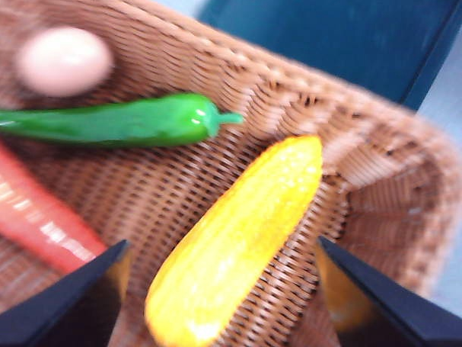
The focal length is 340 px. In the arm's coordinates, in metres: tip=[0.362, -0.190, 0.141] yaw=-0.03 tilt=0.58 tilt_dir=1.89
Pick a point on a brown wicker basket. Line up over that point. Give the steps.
Brown wicker basket: at (371, 156)
Where the gripper would land: (252, 240)
Error right in the picture ≈ 0.065 m
Error up in the picture ≈ 0.045 m
Picture right, in the arm's axes = (cos(yaw), sin(yaw)) = (cos(-0.03), sin(-0.03)) = (1.000, -0.030)
Picture up, in the arm's axes = (-sin(yaw), cos(yaw)) = (0.030, 1.000)
Move = error right × picture right + error up × picture up = 0.065 × (1.000, -0.030) + 0.045 × (0.030, 1.000) = (0.066, 0.043) m
New position = tip + move = (0.362, -0.190) + (0.066, 0.043) = (0.428, -0.147) m
Distance to move = √(0.066² + 0.043²) = 0.079 m
Lined up already (within 0.02 m)? 0.079 ≥ 0.02, so no
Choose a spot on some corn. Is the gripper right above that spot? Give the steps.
Corn: at (237, 240)
Where the gripper would land: (252, 240)
Error right in the picture ≈ -0.008 m
Error up in the picture ≈ 0.000 m
Picture right, in the arm's axes = (cos(yaw), sin(yaw)) = (cos(-0.03), sin(-0.03)) = (1.000, -0.030)
Picture up, in the arm's axes = (-sin(yaw), cos(yaw)) = (0.030, 1.000)
Move = error right × picture right + error up × picture up = -0.008 × (1.000, -0.030) + 0.000 × (0.030, 1.000) = (-0.008, 0.000) m
New position = tip + move = (0.362, -0.190) + (-0.008, 0.000) = (0.354, -0.190) m
Distance to move = √((-0.008)² + 0.000²) = 0.008 m
Lined up (within 0.02 m)? 0.008 < 0.02, so yes
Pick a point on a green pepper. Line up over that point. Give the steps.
Green pepper: at (119, 122)
Where the gripper would land: (252, 240)
Error right in the picture ≈ -0.086 m
Error up in the picture ≈ 0.073 m
Picture right, in the arm's axes = (cos(yaw), sin(yaw)) = (cos(-0.03), sin(-0.03)) = (1.000, -0.030)
Picture up, in the arm's axes = (-sin(yaw), cos(yaw)) = (0.030, 1.000)
Move = error right × picture right + error up × picture up = -0.086 × (1.000, -0.030) + 0.073 × (0.030, 1.000) = (-0.084, 0.076) m
New position = tip + move = (0.362, -0.190) + (-0.084, 0.076) = (0.278, -0.114) m
Distance to move = √((-0.084)² + 0.076²) = 0.113 m
Lined up already (within 0.02 m)? 0.113 ≥ 0.02, so no
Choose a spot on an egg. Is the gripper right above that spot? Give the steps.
Egg: at (65, 60)
Where the gripper would land: (252, 240)
Error right in the picture ≈ -0.117 m
Error up in the picture ≈ 0.113 m
Picture right, in the arm's axes = (cos(yaw), sin(yaw)) = (cos(-0.03), sin(-0.03)) = (1.000, -0.030)
Picture up, in the arm's axes = (-sin(yaw), cos(yaw)) = (0.030, 1.000)
Move = error right × picture right + error up × picture up = -0.117 × (1.000, -0.030) + 0.113 × (0.030, 1.000) = (-0.114, 0.117) m
New position = tip + move = (0.362, -0.190) + (-0.114, 0.117) = (0.248, -0.073) m
Distance to move = √((-0.114)² + 0.117²) = 0.163 m
Lined up (within 0.02 m)? 0.163 ≥ 0.02, so no
